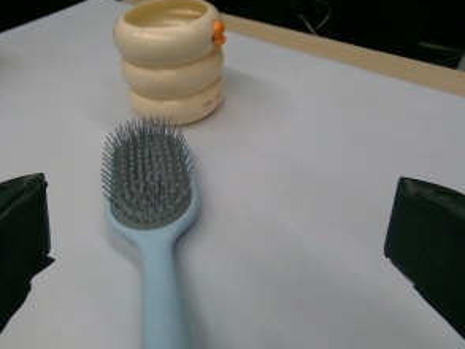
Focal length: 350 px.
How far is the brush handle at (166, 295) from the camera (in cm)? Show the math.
True size ≈ 2.2 cm
Edges: (143, 295), (181, 295)
Apparent size = 181 - 143 = 38 px
Depth = focal length × true size / apparent size = 350 × 2.2 / 38 = 20.3 cm
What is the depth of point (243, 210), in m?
0.26
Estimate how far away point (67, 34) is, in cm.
57.4
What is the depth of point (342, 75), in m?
0.39
